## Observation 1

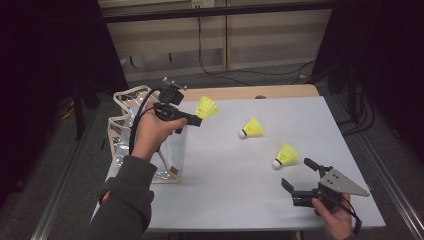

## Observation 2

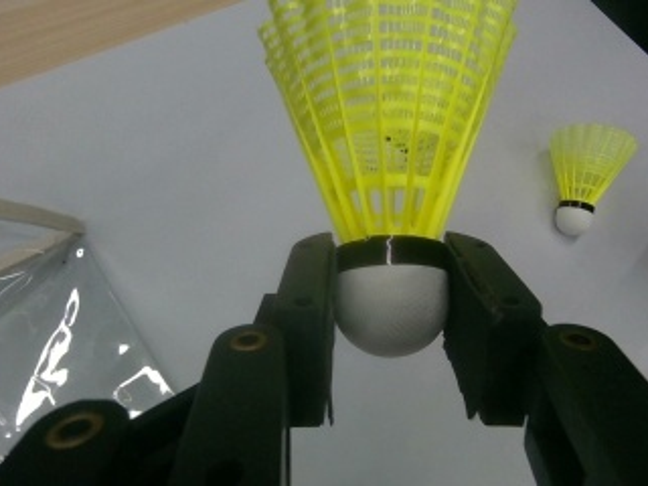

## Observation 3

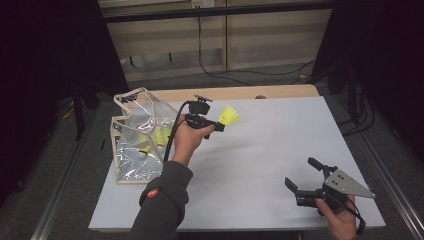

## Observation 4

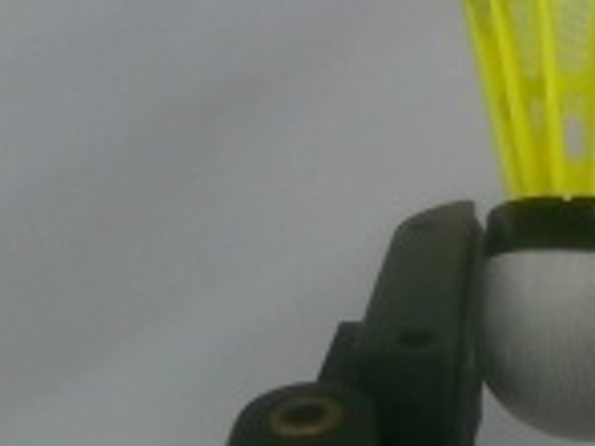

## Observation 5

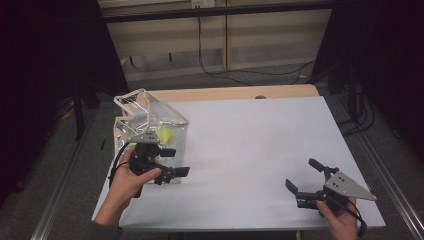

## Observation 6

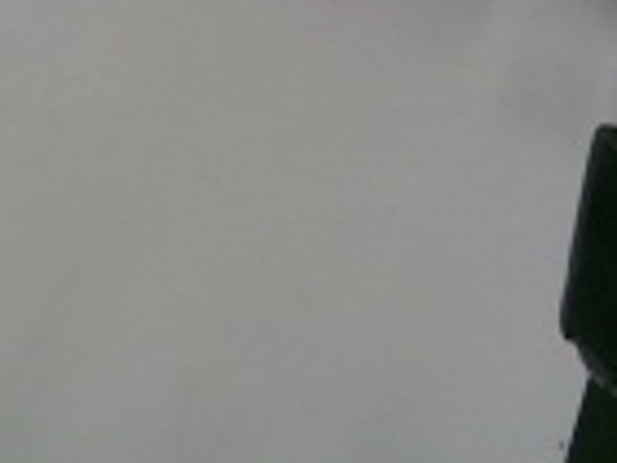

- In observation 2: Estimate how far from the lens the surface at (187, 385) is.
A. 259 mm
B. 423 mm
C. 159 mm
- A.
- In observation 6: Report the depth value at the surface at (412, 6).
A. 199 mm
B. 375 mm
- B.
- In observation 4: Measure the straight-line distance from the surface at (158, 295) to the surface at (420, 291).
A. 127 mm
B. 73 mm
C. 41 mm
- A.
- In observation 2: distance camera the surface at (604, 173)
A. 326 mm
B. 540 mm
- A.
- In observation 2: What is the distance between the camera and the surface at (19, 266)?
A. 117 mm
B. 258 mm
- B.
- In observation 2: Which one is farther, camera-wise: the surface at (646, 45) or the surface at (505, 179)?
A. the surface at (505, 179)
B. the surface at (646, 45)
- B.
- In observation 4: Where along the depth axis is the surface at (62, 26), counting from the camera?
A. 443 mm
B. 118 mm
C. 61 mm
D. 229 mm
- D.
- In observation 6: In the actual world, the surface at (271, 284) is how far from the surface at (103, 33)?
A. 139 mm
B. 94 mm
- B.
